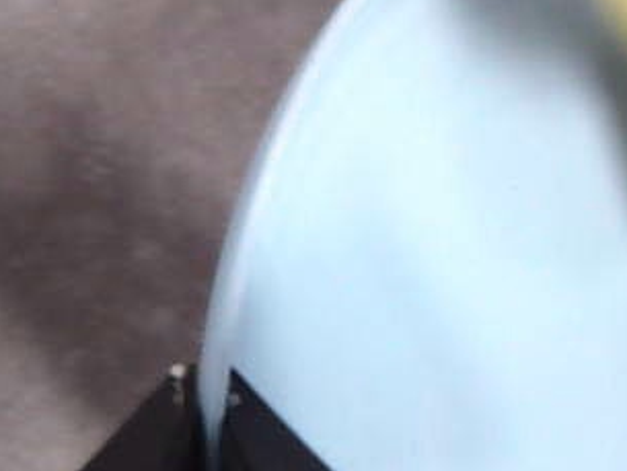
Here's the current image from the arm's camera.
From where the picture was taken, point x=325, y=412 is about 15 cm away.
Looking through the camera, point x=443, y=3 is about 16 cm away.
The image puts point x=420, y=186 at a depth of 17 cm.
